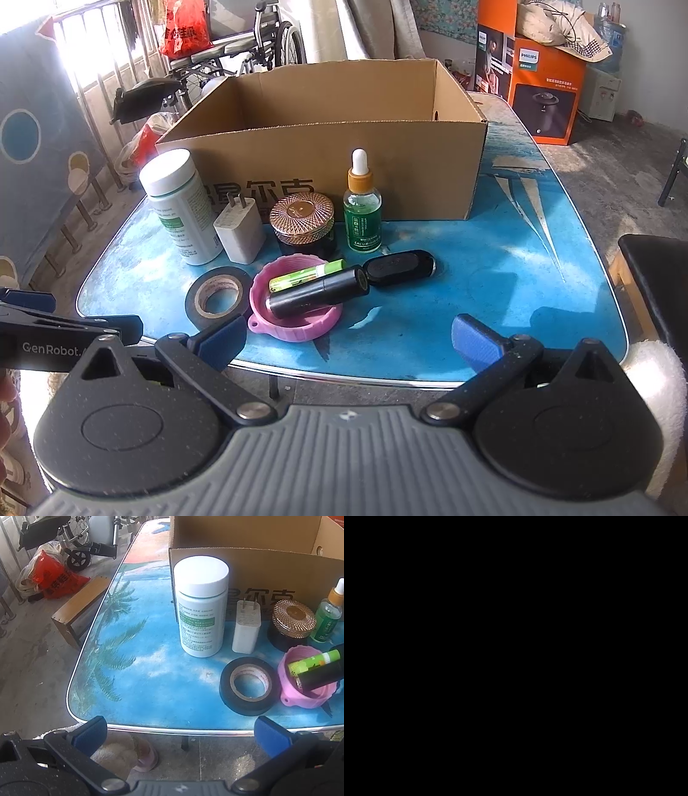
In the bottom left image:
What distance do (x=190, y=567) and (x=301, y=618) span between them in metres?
0.151

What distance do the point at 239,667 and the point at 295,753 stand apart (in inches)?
7.43

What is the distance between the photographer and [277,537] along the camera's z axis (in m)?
0.398

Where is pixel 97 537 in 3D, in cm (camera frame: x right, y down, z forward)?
(-38.0, -59.9, 100.9)

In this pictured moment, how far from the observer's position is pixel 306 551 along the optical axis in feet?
1.361

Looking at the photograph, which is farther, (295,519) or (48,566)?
(48,566)

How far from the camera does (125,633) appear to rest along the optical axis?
12.90 inches

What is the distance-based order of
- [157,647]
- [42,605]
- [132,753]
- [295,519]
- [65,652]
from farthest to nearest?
[42,605]
[65,652]
[132,753]
[295,519]
[157,647]

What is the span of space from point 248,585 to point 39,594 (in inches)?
56.96

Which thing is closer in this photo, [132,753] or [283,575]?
[283,575]

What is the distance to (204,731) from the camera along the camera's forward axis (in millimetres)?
232

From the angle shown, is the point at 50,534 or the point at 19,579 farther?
the point at 19,579

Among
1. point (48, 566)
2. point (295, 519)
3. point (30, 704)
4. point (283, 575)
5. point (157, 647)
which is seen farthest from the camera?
point (48, 566)

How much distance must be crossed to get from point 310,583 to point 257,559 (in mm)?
86

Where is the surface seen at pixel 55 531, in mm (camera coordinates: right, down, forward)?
(-593, -636, 929)

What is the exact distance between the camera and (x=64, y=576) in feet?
3.920

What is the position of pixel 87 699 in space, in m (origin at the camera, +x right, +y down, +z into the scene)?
(-0.105, 0.053, 0.270)

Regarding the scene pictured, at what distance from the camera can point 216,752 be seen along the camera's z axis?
2.238ft

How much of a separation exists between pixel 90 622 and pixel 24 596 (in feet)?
2.653

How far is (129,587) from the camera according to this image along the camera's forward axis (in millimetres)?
393

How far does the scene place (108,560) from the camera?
57.97 inches

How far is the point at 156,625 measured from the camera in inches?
12.99

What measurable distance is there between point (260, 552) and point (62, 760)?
0.252 meters
